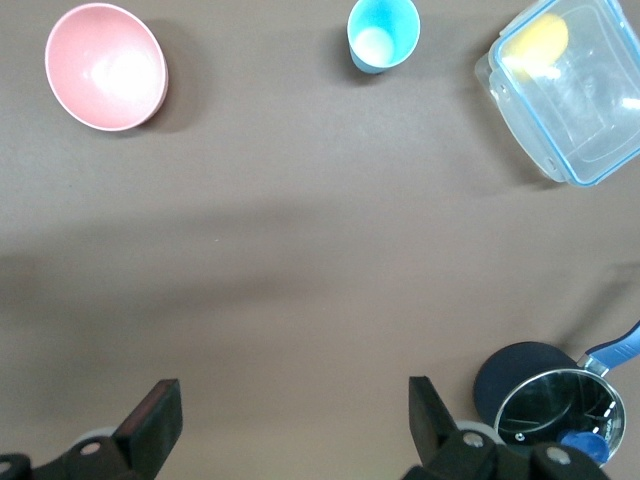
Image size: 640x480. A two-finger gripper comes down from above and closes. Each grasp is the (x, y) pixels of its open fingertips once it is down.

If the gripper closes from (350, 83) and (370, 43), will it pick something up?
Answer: Yes

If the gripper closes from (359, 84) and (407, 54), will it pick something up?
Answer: No

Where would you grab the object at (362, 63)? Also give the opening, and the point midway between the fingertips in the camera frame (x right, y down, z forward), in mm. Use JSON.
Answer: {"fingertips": [[357, 75], [370, 55]], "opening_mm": 27, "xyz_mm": [49, -209, 458]}

